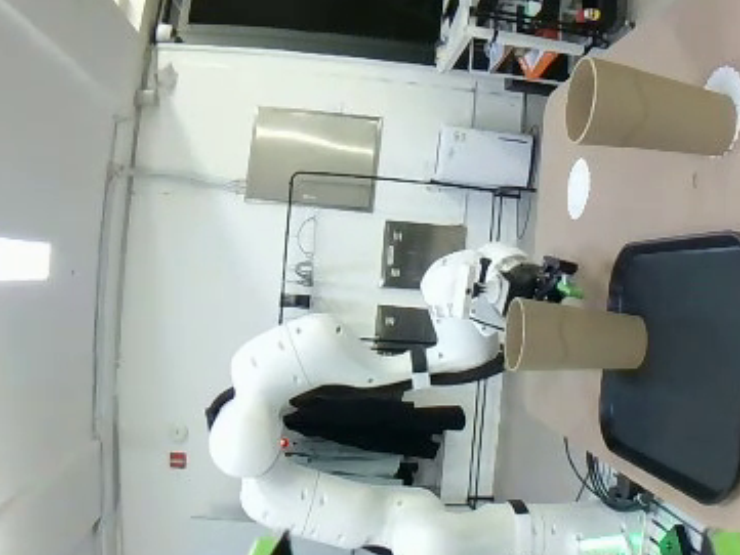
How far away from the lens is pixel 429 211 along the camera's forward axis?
15.516ft

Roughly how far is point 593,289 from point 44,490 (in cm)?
343.3

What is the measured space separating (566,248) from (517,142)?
3650 mm

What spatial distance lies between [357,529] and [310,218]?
12.312 feet

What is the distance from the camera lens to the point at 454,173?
4644mm

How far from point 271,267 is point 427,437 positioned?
57.97 inches

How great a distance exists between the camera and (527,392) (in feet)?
4.271

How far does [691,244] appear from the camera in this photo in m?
0.725

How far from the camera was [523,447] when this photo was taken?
4214mm

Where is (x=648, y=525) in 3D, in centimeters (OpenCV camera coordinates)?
(43.3, 38.7, 104.3)

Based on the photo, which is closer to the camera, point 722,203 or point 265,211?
point 722,203

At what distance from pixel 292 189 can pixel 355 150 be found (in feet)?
1.574

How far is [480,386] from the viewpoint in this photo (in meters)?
4.722

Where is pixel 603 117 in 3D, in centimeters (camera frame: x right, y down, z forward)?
(20.9, -14.8, 63.3)

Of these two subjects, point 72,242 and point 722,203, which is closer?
point 722,203

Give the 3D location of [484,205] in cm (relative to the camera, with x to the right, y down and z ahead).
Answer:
(74.1, -47.2, 472.7)

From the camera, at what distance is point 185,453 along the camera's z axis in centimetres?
474.2

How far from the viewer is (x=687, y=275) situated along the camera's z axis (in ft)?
2.414

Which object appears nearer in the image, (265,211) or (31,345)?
(31,345)

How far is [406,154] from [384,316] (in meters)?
1.062

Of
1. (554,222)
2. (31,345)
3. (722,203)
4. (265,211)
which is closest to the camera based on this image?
(722,203)

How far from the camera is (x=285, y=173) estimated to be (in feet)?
15.484

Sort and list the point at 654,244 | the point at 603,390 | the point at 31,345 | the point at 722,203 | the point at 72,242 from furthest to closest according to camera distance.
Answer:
the point at 72,242
the point at 31,345
the point at 603,390
the point at 654,244
the point at 722,203
